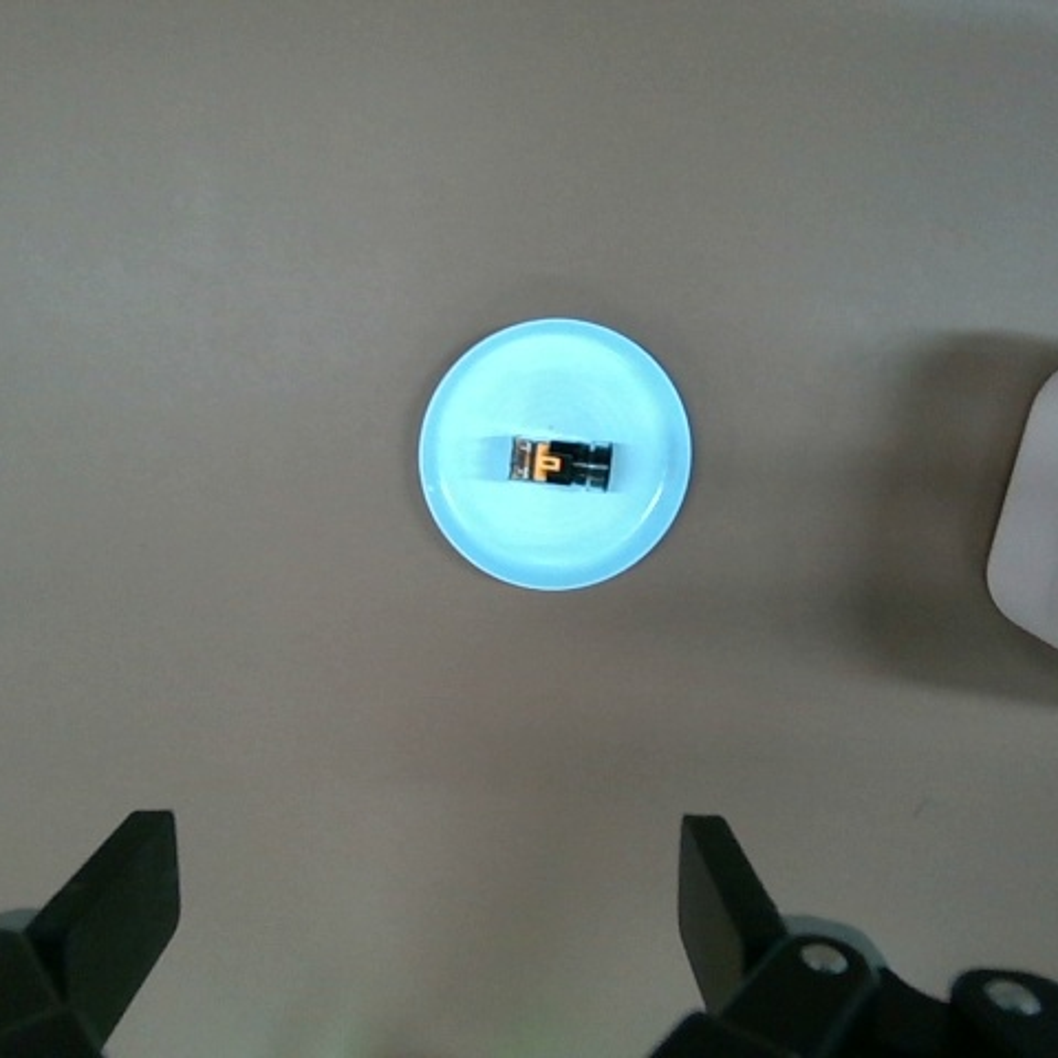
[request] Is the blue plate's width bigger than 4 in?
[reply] yes
